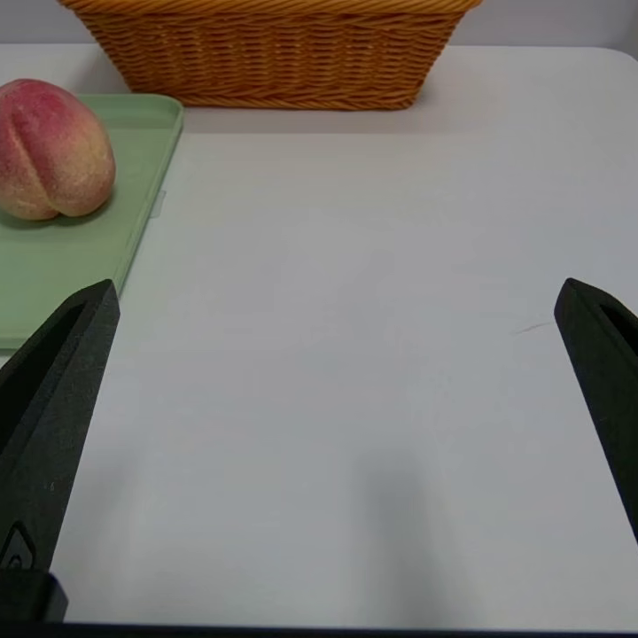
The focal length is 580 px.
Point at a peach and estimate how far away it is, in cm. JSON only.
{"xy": [42, 144], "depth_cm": 28.9}
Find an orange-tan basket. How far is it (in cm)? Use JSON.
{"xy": [259, 54], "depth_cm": 41.5}
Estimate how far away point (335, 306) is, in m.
0.283
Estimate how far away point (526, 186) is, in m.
0.368
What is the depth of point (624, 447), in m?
0.092
